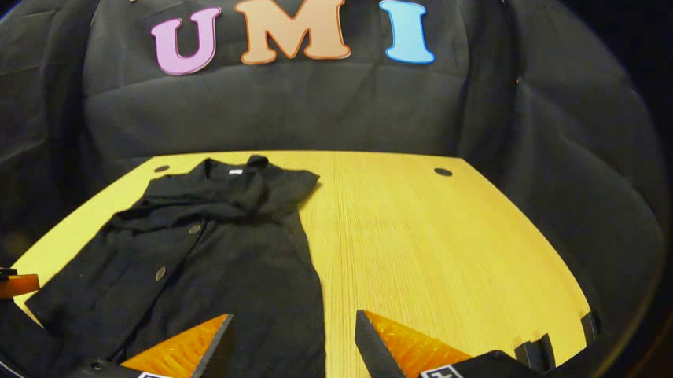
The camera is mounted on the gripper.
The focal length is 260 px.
Operator: Report the depth value at the black garment seen at (227, 269).
A. 0.138 m B. 0.036 m C. 0.071 m D. 0.268 m
Robot: D
Operator: Measure how far the black garment seen at (227, 269) and the surface at (159, 276) are from each other.
A. 0.085 m B. 0.045 m
Robot: A
Operator: i need the depth for the surface at (421, 337)
A. 0.102 m B. 0.018 m C. 0.057 m D. 0.032 m
Robot: A
